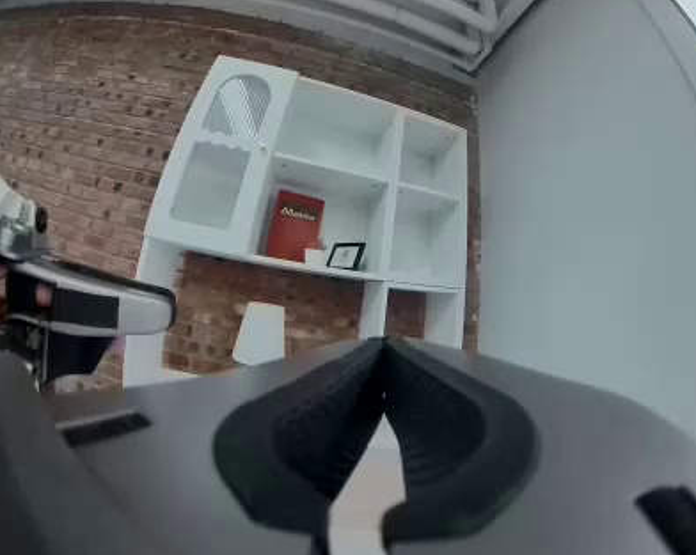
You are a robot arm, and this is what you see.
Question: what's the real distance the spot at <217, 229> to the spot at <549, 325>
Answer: approx. 115 cm

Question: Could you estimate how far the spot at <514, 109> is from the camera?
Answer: approx. 101 cm

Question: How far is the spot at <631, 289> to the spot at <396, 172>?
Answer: approx. 84 cm

